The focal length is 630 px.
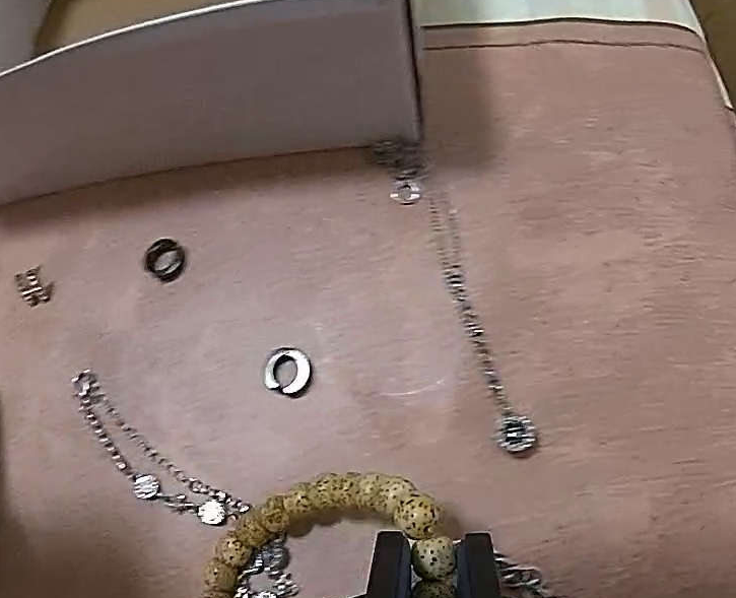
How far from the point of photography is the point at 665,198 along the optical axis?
18.1 centimetres

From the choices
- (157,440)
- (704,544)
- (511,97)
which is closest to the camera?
(704,544)

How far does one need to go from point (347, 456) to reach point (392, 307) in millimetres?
45

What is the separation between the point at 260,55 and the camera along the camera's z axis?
0.155m

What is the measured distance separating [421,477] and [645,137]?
0.131m

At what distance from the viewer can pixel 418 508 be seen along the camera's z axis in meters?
0.129

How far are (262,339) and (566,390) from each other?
0.294 ft

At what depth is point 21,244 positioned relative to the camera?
0.213 m

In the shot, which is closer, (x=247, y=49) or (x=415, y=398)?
(x=247, y=49)

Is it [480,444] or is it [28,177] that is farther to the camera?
[28,177]

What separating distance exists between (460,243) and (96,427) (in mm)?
127

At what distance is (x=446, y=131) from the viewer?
7.83 inches

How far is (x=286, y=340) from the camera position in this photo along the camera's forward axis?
184 millimetres

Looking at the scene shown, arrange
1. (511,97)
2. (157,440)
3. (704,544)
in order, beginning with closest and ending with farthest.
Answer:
(704,544)
(157,440)
(511,97)

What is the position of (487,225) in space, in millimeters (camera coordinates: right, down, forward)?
(36, -22, 186)

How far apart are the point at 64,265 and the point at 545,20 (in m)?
0.193

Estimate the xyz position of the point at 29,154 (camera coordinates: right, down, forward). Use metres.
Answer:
(-0.116, -0.053, 0.189)

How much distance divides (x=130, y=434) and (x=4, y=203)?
11.6 cm

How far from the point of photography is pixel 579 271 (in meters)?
0.178

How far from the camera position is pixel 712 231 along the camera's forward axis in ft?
0.577

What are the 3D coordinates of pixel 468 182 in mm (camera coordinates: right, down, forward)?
(31, -37, 192)

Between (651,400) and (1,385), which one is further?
(1,385)

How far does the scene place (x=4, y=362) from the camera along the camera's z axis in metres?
0.198
